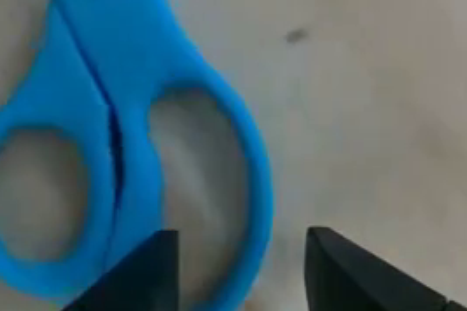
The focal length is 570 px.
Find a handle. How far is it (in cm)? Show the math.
Pixel: (56, 100)
Opposite edges: (32, 292), (45, 27)
Span in pixels = sqrt((45 - 32)^2 + (292 - 27)^2) = 265 px
Real span: about 5.0 cm
Depth = focal length * real span / span in pixels = 570 * 5.0 / 265 = 10.8 cm
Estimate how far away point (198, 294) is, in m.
0.114
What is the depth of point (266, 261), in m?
0.116
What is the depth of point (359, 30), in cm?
11.1
